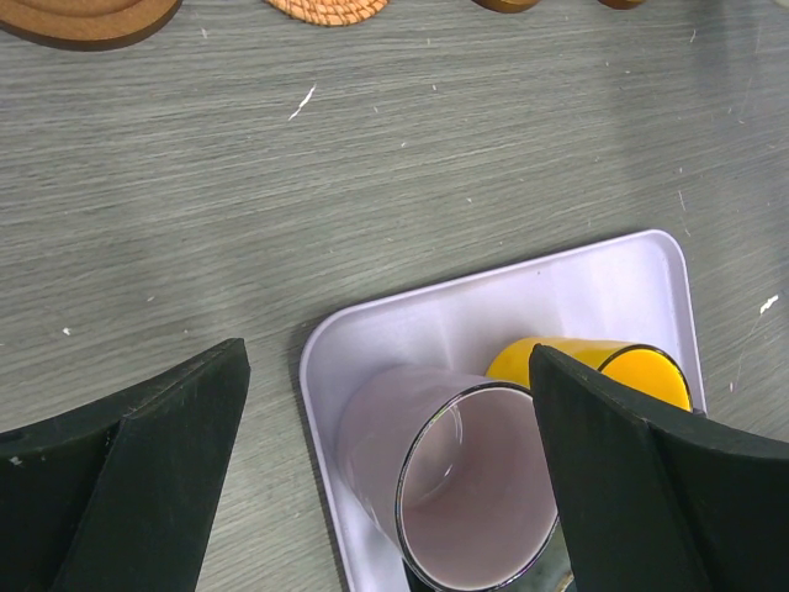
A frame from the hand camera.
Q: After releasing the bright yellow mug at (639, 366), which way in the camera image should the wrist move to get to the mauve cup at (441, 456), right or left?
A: left
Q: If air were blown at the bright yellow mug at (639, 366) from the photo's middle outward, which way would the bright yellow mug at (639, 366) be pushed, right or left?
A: right
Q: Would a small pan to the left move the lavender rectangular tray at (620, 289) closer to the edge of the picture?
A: yes
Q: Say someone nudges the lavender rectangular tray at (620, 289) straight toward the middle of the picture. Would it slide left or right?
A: left
